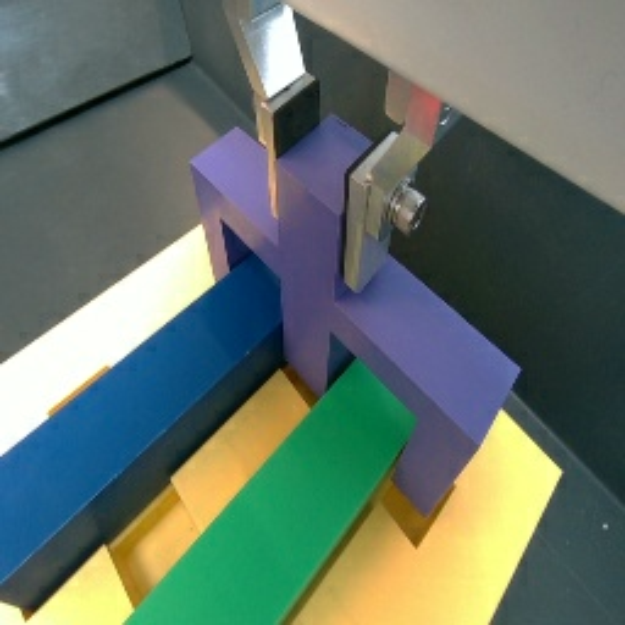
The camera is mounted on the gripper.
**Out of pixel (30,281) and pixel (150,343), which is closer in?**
Pixel (150,343)

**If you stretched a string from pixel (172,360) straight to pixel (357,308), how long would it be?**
8.9 cm

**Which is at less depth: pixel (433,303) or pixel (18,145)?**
Pixel (433,303)

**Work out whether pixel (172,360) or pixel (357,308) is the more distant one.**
Pixel (172,360)

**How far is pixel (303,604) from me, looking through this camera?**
16.0 cm

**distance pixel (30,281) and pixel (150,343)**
17.7 cm

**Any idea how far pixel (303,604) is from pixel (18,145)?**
39.6 cm

